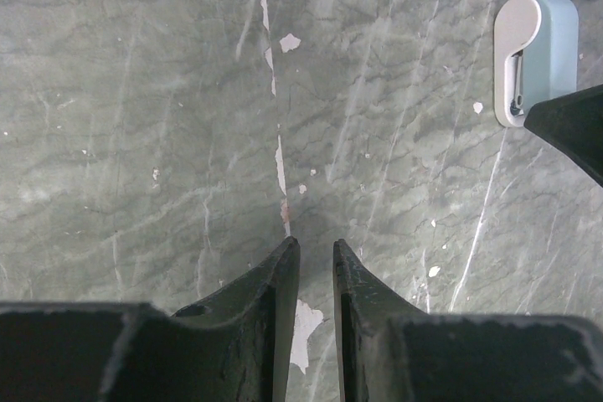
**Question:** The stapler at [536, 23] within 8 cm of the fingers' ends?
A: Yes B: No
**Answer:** B: No

